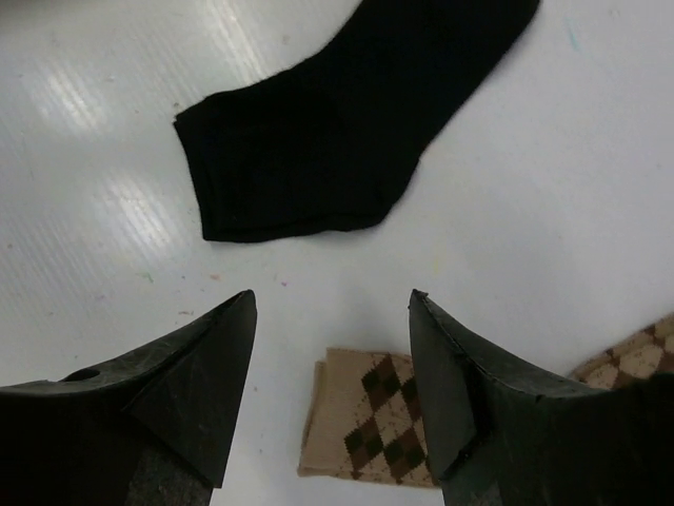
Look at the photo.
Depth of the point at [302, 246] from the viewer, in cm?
25.3 centimetres
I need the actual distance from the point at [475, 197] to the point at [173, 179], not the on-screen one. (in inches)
7.3 inches
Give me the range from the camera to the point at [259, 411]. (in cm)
25.5 centimetres
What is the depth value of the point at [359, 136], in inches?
9.5 inches
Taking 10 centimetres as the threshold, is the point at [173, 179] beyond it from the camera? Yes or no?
yes
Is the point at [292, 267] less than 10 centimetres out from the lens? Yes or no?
no
